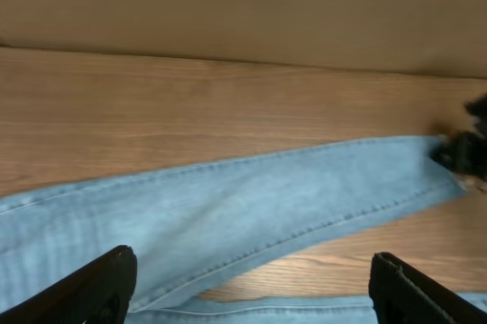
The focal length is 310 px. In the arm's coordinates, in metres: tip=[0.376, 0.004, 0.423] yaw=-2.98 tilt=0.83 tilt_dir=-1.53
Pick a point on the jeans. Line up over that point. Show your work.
Jeans: pixel (211, 218)
Spot straight below the gripper: (220, 269)
Gap right in the picture ≈ -0.020 m
Gap up in the picture ≈ 0.080 m
Picture right, in the arm's axes = (cos(yaw), sin(yaw)) = (cos(-2.98), sin(-2.98)) = (-0.987, -0.161)
Picture up, in the arm's axes = (-sin(yaw), cos(yaw)) = (0.161, -0.987)
Move = gap right × picture right + gap up × picture up = -0.020 × (-0.987, -0.161) + 0.080 × (0.161, -0.987) = (0.033, -0.076) m
Target = tip + move = (0.376, 0.004) + (0.033, -0.076) = (0.409, -0.072) m
Distance to move = √(0.033² + (-0.076)²) = 0.083 m
Lined up already (within 0.02 m)? 0.083 ≥ 0.02, so no
